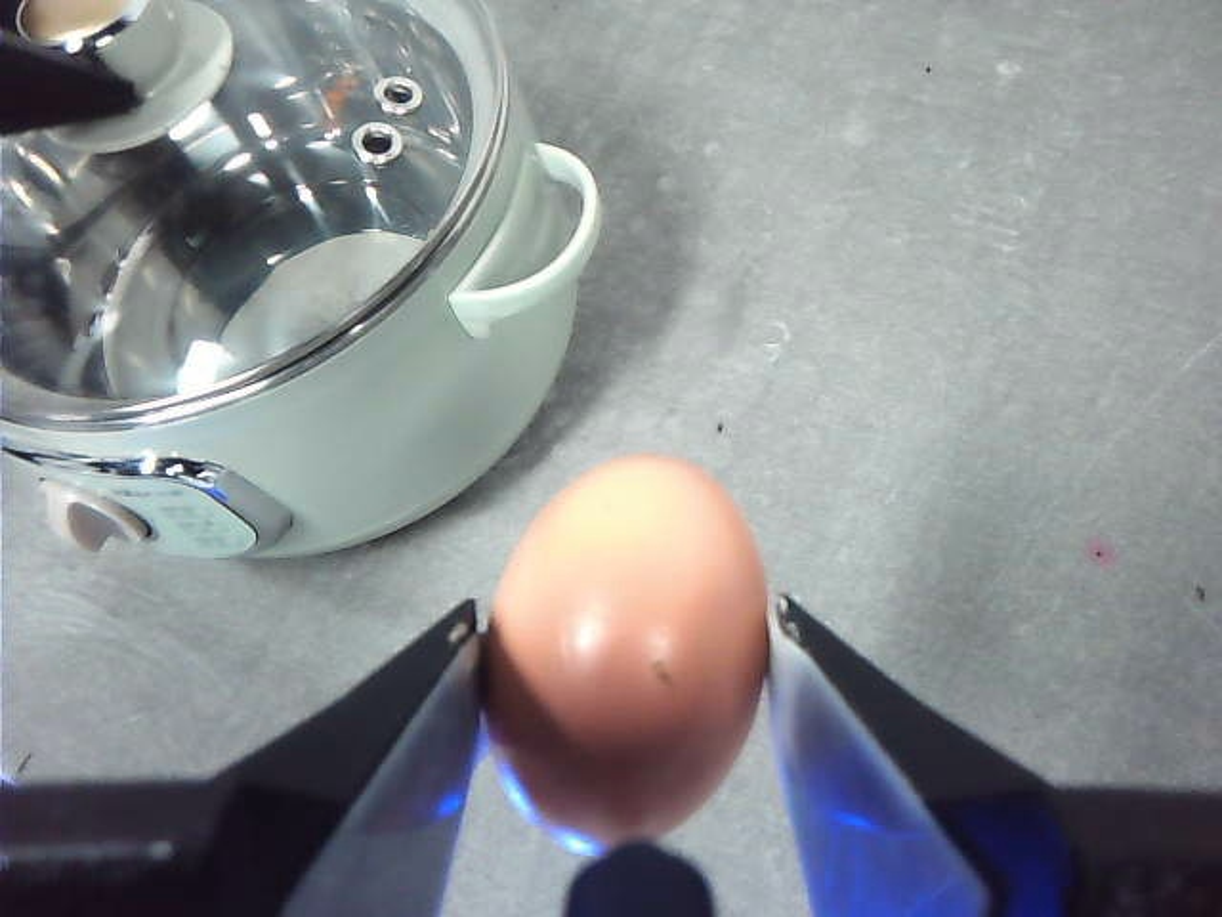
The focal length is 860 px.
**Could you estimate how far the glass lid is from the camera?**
roughly 41.8 centimetres

